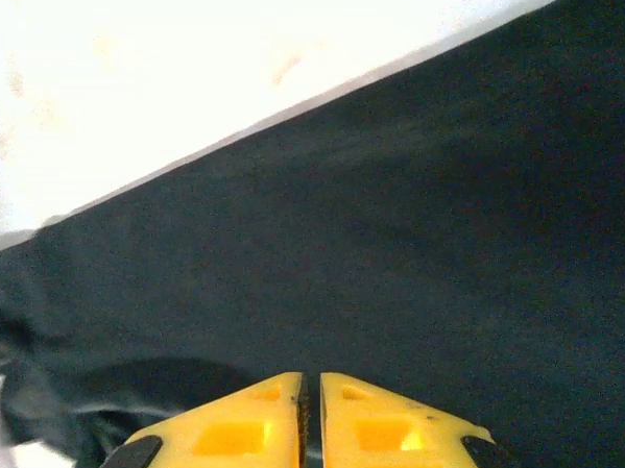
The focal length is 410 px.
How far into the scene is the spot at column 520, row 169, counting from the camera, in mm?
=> I'd say 110 mm.
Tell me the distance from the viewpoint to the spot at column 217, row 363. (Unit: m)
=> The depth is 0.213 m.
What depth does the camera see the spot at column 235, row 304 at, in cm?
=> Roughly 19.6 cm from the viewpoint.
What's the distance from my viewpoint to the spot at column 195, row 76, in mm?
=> About 181 mm.
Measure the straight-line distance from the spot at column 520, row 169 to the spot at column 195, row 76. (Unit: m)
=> approx 0.139 m
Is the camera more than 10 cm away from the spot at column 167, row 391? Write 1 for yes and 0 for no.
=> 1
